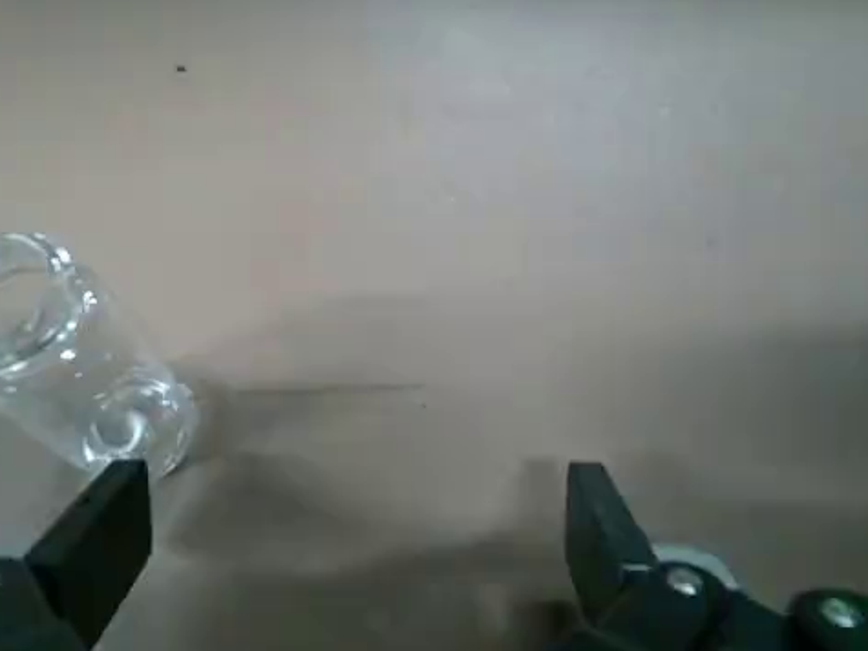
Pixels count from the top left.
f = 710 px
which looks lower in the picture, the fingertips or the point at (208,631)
In the picture, the point at (208,631) appears lower than the fingertips.

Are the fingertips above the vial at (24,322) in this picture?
No.

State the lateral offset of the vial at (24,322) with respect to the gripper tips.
6.3 cm to the left, more or less.

